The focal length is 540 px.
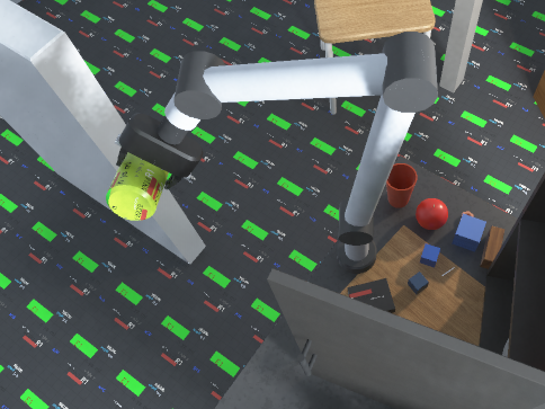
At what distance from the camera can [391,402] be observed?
1.00 m

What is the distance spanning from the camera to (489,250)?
1.13 m

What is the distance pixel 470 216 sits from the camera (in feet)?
3.81

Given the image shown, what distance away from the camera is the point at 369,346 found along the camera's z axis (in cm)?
67.8

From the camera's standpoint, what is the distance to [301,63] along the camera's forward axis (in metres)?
0.73

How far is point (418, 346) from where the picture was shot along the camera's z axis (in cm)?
58.1

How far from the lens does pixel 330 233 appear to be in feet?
7.04
